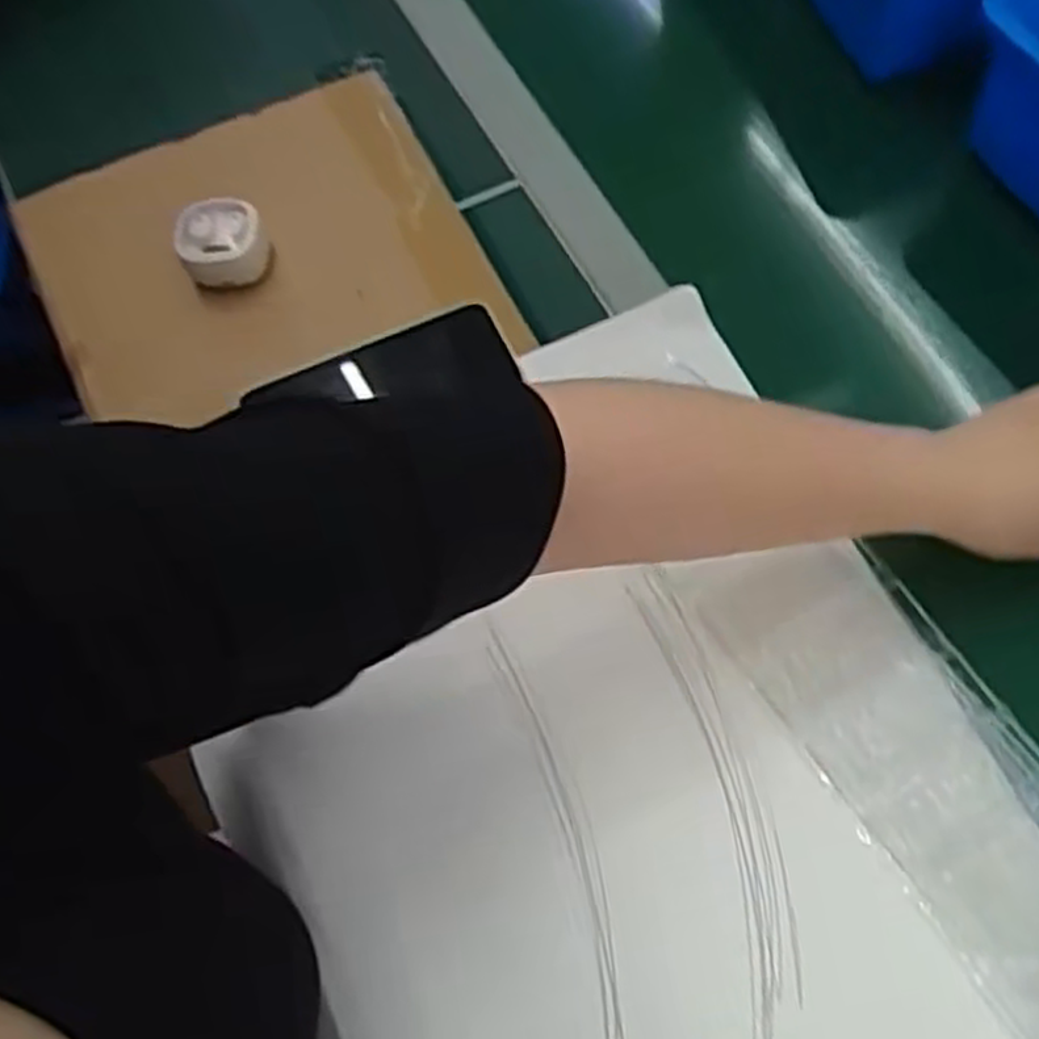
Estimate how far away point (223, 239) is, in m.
0.566
